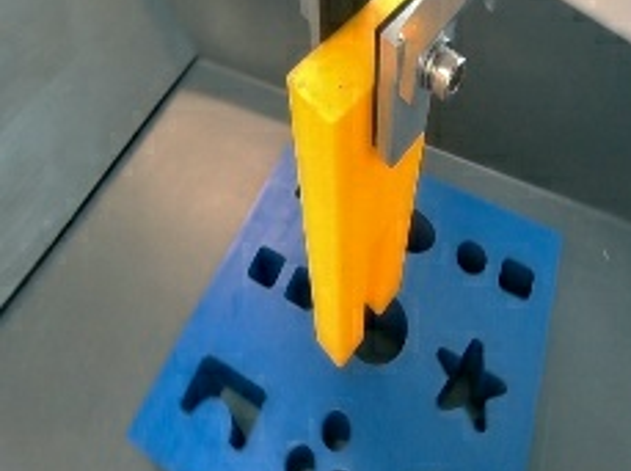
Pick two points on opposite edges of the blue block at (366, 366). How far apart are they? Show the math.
Actual size ~ 23.4 cm
Edge pixels: (185, 333), (534, 397)
Size in the image = sqrt((534 - 185)**2 + (397 - 333)**2) = 355 px
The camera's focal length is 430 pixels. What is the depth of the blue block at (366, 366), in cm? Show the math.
Depth = focal length * actual size / size in the image = 430 * 23.4 / 355 = 28.3 cm
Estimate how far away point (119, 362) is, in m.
0.34
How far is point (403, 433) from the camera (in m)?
0.26
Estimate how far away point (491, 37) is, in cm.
36.9
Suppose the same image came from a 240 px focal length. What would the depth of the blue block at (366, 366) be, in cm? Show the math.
Depth = focal length * actual size / size in the image = 240 * 23.4 / 355 = 15.8 cm
